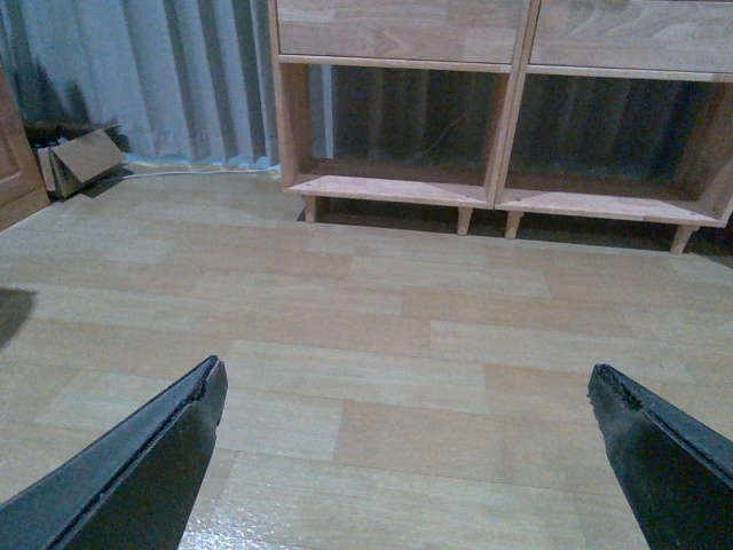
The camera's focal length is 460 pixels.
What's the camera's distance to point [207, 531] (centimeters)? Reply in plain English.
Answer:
From the lens, point [207, 531] is about 58.9 cm away.
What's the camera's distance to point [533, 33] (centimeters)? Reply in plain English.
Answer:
From the lens, point [533, 33] is about 101.2 cm away.
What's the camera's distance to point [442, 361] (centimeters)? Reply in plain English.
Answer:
From the lens, point [442, 361] is about 86.9 cm away.
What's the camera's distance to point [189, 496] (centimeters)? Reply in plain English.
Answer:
From the lens, point [189, 496] is about 8.6 cm away.
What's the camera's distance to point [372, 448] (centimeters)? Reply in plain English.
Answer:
From the lens, point [372, 448] is about 70.5 cm away.
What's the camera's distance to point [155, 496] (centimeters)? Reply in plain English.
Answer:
From the lens, point [155, 496] is about 7.5 cm away.
